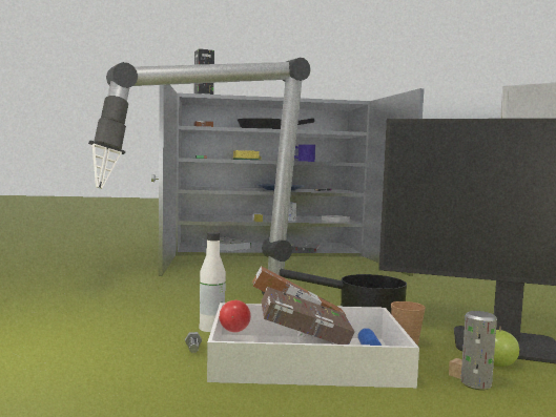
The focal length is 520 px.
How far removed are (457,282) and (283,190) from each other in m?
0.755

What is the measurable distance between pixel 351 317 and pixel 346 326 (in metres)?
0.191

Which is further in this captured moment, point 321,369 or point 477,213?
point 477,213

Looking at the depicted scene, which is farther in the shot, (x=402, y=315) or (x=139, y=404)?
(x=402, y=315)

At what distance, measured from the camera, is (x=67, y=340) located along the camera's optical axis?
1.107m

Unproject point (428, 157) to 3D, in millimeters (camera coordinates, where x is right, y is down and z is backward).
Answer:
(345, -118, -1197)

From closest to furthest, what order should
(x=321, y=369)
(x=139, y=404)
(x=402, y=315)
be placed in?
(x=139, y=404)
(x=321, y=369)
(x=402, y=315)

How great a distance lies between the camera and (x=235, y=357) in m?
0.921

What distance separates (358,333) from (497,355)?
10.99 inches

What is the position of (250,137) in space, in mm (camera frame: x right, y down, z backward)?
(-130, -340, -2456)

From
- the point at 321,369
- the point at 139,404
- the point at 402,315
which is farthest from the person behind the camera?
the point at 402,315

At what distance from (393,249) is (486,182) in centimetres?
25.4

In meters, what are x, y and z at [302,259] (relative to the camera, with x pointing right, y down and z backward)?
(0.101, 0.215, -2.154)

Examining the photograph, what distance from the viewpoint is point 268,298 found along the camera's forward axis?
99.0 centimetres

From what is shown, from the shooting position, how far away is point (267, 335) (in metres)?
1.179

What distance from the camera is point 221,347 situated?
0.919 meters

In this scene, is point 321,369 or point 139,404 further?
point 321,369

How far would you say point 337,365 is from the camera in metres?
0.927

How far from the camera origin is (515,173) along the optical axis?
1147 millimetres

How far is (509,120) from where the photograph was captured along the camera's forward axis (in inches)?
45.02

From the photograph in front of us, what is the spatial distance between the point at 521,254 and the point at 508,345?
0.228 m

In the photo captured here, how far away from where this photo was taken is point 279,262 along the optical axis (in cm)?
153.7

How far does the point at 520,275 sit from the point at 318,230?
4.682 ft
